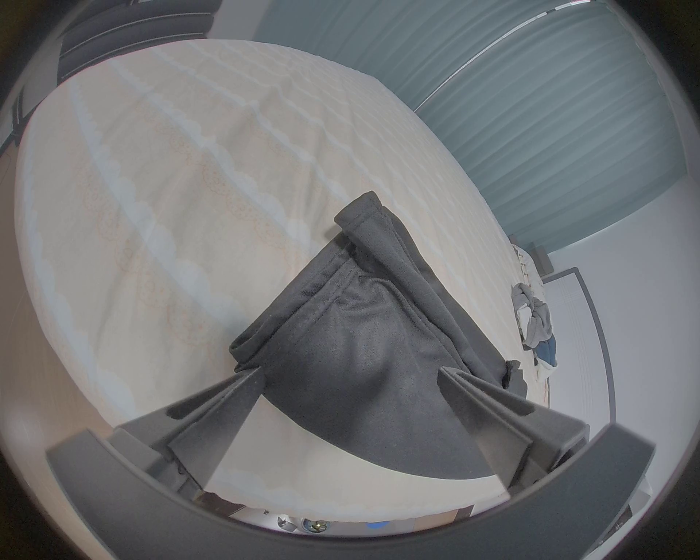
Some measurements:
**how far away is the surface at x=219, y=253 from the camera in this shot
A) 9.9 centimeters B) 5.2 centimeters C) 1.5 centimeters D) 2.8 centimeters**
A) 9.9 centimeters

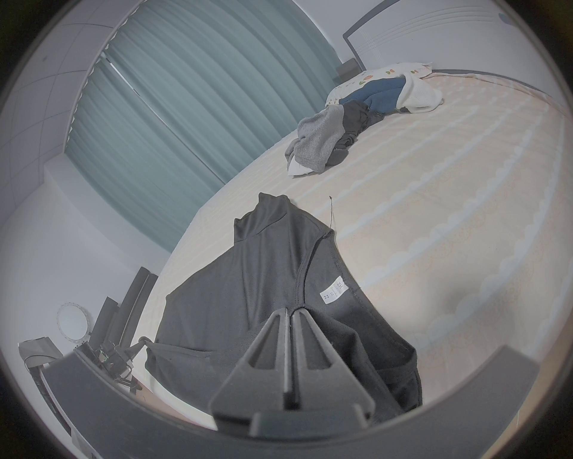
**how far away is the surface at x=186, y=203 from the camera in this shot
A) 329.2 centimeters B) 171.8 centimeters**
B) 171.8 centimeters

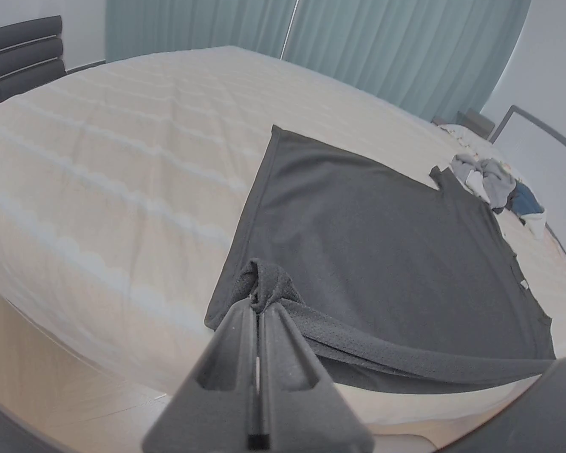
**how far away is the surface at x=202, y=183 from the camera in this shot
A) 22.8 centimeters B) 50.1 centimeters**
A) 22.8 centimeters

